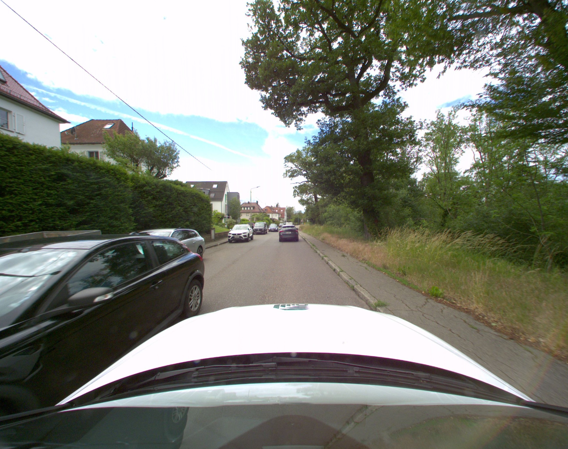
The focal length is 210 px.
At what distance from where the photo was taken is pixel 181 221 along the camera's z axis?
14056 mm

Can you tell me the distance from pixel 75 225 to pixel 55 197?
102 cm

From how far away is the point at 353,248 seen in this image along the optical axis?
9.90 m

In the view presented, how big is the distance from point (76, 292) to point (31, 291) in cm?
86

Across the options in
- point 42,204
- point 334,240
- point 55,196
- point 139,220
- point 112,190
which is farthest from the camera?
point 334,240

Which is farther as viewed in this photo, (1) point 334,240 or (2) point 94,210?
(1) point 334,240

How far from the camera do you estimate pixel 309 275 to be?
6.60 meters

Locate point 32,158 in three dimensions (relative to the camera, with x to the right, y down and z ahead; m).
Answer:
(-7.01, -1.76, 5.84)

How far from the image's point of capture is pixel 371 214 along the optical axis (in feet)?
46.8

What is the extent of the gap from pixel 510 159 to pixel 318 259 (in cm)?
796

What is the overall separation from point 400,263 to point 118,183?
426 inches

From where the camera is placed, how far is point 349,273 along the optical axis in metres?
6.12

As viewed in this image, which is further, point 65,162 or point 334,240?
point 334,240

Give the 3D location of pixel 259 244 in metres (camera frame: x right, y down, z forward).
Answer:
(-2.32, 1.69, 17.09)

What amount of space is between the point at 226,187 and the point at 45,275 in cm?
6151

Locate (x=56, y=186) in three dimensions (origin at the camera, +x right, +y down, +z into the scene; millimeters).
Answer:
(-7153, -1129, 6572)

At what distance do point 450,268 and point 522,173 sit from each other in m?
5.52

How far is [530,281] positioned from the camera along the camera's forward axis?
13.6ft

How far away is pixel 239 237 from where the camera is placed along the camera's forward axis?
18.5m

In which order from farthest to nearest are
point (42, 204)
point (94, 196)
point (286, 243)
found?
point (286, 243) > point (94, 196) > point (42, 204)

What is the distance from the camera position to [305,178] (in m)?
15.4

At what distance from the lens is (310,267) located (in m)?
7.76

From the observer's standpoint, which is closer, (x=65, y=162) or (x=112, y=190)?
(x=65, y=162)
